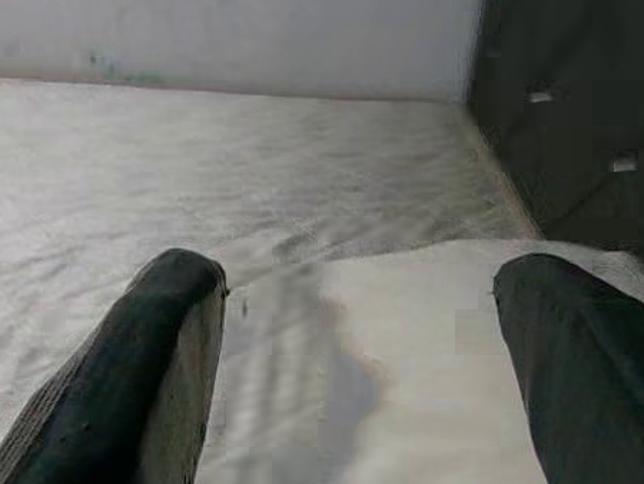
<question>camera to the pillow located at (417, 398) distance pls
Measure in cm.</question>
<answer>Estimated at 39.2 centimeters.</answer>
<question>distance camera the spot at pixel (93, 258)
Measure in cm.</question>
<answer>74.8 centimeters.</answer>
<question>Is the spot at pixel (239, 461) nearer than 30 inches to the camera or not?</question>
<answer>yep</answer>
